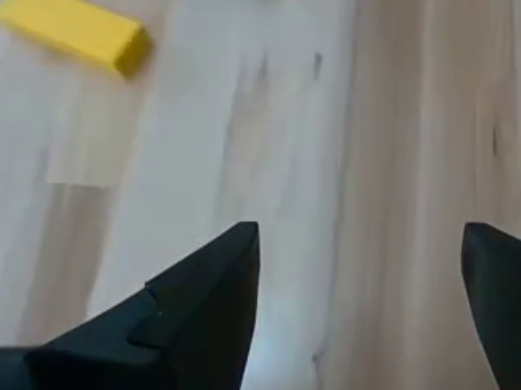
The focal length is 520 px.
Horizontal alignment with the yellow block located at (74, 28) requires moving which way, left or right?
left

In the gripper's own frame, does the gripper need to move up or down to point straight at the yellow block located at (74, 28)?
up

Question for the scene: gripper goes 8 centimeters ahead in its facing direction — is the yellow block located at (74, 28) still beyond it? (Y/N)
Y

